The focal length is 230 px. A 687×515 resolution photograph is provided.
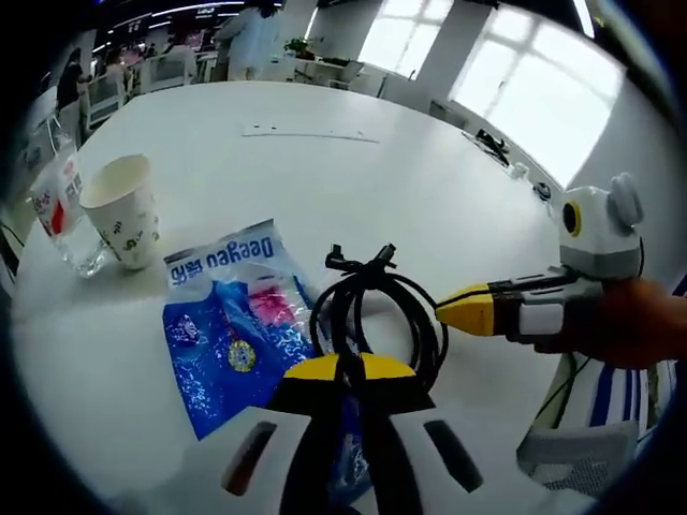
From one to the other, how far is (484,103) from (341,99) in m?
2.227

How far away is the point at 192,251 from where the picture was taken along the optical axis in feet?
0.468

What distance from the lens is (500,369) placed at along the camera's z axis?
186mm

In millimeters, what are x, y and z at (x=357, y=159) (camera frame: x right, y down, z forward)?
(13, -164, 363)

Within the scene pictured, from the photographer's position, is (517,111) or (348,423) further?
(517,111)

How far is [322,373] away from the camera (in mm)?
90

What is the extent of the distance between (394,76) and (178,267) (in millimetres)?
1805

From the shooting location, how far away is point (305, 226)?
226mm

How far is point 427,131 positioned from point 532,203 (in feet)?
1.925

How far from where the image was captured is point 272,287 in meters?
0.156

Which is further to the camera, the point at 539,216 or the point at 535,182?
the point at 535,182

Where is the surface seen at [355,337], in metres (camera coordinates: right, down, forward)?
(0.004, 0.058, 0.152)

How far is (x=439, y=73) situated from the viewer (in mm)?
2044

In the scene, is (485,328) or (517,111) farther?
(517,111)

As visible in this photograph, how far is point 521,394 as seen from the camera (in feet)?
0.555

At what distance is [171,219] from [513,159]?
2582 millimetres

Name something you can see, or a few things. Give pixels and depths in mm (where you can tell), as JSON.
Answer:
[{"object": "thin white sheet", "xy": [309, 133], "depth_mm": 380}, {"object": "red label", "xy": [59, 209]}, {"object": "round white table", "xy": [322, 182], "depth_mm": 285}]

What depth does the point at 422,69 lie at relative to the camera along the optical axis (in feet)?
7.271
